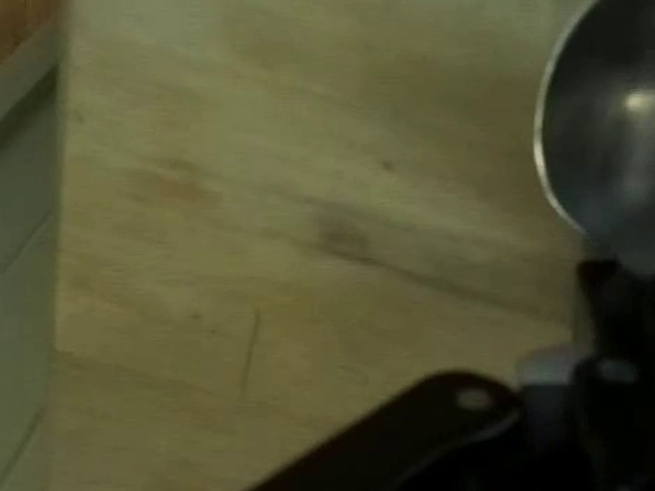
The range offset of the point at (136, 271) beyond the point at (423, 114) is 1.2 inches.
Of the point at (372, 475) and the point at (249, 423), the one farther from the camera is the point at (249, 423).
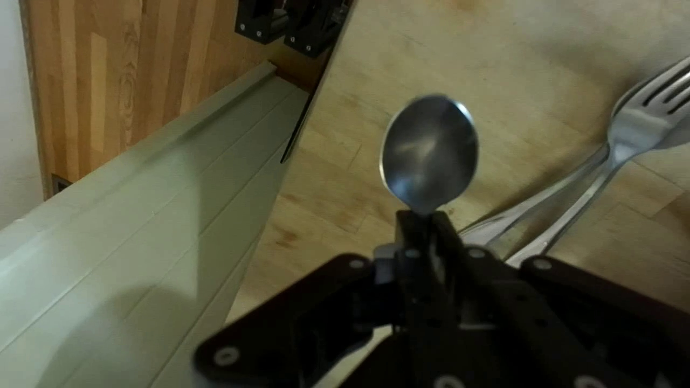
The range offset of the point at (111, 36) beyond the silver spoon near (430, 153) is 44.3 inches.
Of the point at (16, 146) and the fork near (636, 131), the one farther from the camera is the point at (16, 146).
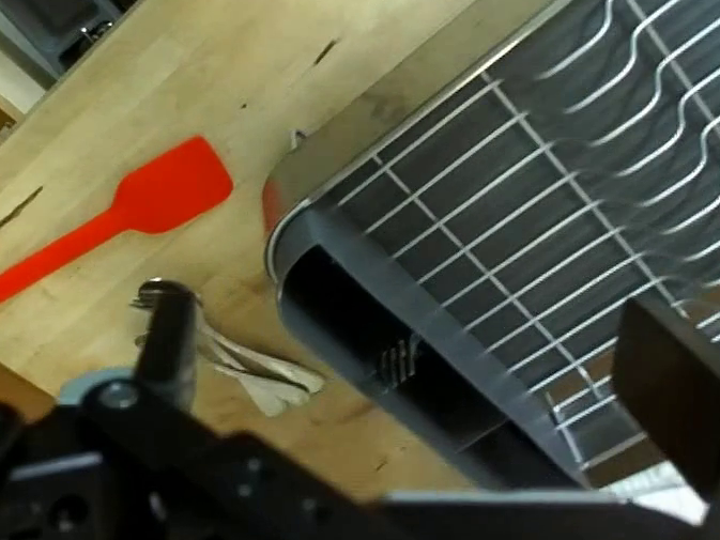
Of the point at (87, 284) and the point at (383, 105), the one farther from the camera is the point at (87, 284).
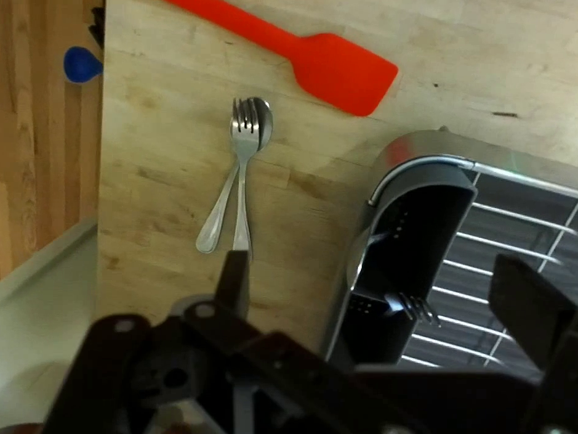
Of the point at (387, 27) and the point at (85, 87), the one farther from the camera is the point at (85, 87).
